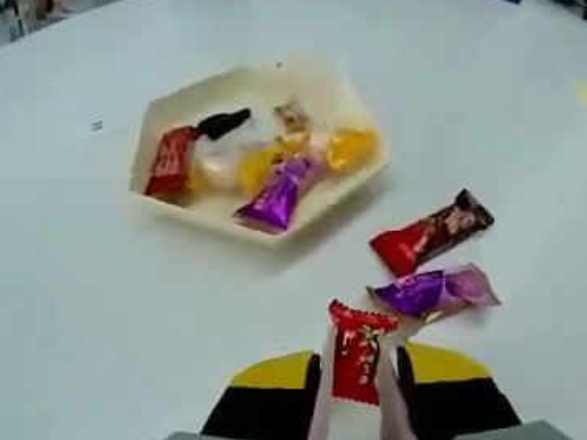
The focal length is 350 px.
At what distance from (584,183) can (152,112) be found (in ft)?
1.470

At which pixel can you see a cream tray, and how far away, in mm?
(340, 96), 316 mm

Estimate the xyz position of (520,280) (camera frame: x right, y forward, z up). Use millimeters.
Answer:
(163, 215, -49)

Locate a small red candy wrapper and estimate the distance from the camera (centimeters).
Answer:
(358, 346), 14.0 centimeters

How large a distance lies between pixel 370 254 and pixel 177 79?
313mm

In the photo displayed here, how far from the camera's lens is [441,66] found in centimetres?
42.9

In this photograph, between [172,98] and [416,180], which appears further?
[172,98]

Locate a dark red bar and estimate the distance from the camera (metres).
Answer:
(432, 233), 0.228 metres

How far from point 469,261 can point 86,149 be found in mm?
360

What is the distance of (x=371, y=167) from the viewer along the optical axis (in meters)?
0.257

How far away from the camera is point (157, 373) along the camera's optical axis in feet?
0.595

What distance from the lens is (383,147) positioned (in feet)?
0.857

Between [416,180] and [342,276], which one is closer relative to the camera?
[342,276]

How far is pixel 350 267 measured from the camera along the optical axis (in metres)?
0.228

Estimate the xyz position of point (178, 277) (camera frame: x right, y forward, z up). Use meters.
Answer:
(-0.077, 0.222, -0.039)

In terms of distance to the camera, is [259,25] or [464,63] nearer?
[464,63]

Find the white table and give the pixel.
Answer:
(10, 277)

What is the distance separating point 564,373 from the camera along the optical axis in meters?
0.165

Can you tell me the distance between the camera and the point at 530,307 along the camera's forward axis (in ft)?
0.659

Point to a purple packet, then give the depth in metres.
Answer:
(436,290), 0.194 metres

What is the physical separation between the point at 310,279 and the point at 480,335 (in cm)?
11.7

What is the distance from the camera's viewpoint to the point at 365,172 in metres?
0.252
